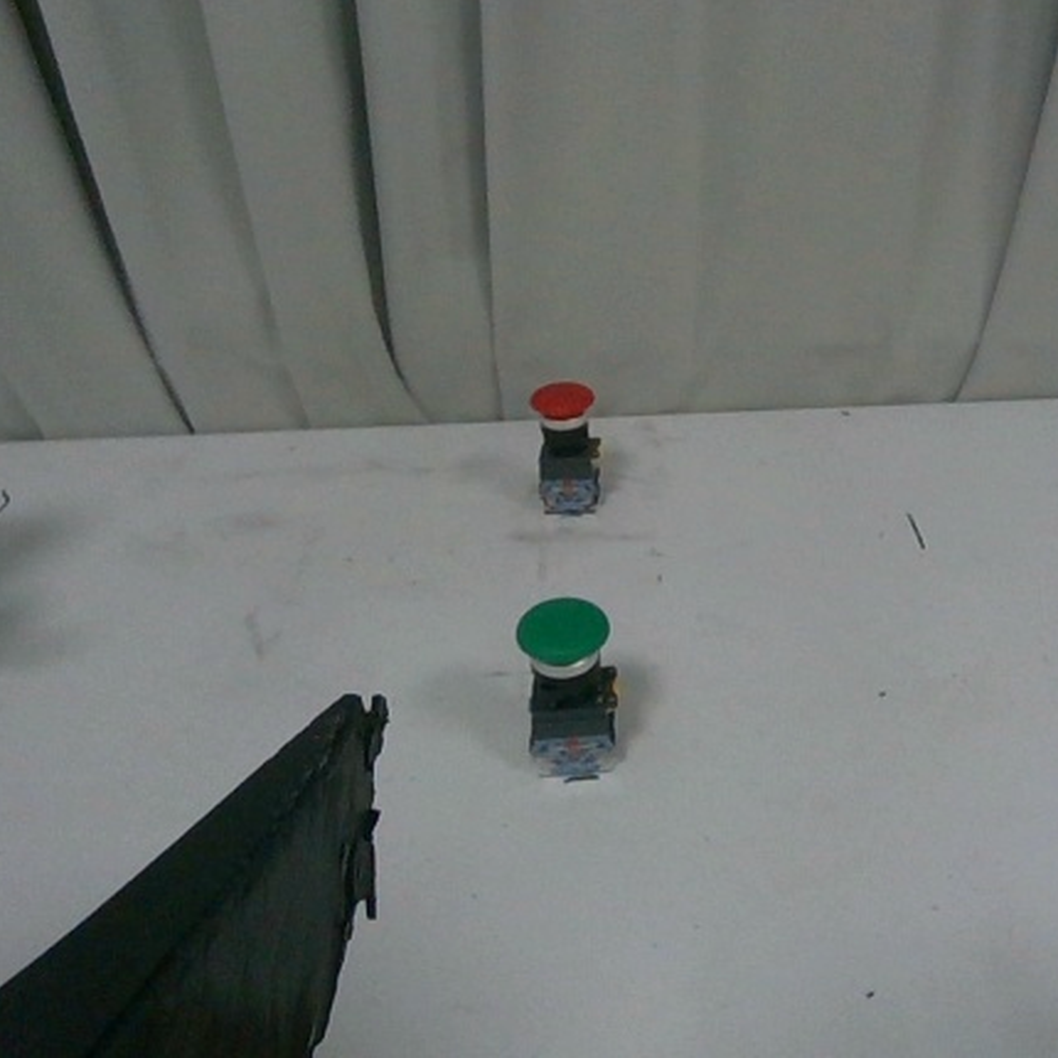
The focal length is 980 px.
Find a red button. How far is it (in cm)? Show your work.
Location: (562, 399)
Edges: (530, 401), (594, 401)
Apparent size = 594 - 530 = 64 px
True size: about 4.0 cm
Depth = focal length * true size / apparent size = 980 * 4.0 / 64 = 61.2 cm
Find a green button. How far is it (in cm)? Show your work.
Location: (562, 633)
Edges: (517, 632), (608, 632)
Apparent size = 608 - 517 = 91 px
True size: about 3.9 cm
Depth = focal length * true size / apparent size = 980 * 3.9 / 91 = 42.0 cm
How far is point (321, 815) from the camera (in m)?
0.085
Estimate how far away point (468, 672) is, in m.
0.516
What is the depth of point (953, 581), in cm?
57.4
